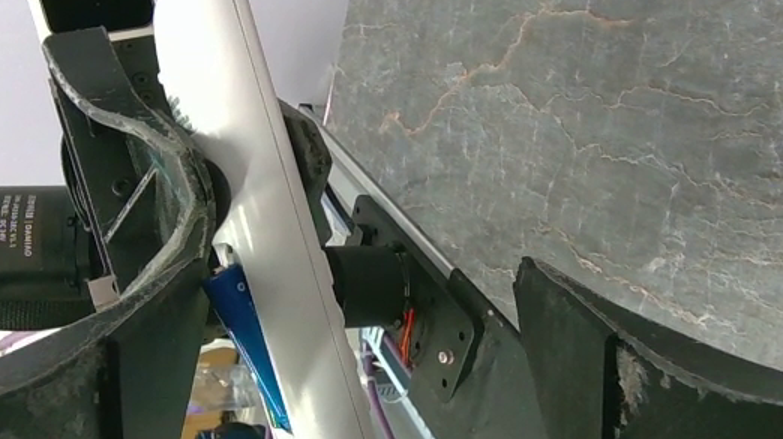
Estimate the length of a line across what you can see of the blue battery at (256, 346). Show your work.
Real size ~ 3.4 cm
Endpoints: (218, 270), (283, 398)
Size in the image = sqrt((283 - 218)**2 + (398 - 270)**2) = 144 px
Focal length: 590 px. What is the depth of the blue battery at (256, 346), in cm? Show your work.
Distance from the camera = focal length * real size / size in the image = 590 * 3.4 / 144 = 13.9 cm
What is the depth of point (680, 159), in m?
0.26
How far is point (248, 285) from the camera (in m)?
0.14
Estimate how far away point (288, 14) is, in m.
0.64
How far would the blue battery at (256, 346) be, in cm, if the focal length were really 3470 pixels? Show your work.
Distance from the camera = focal length * real size / size in the image = 3470 * 3.4 / 144 = 81.9 cm
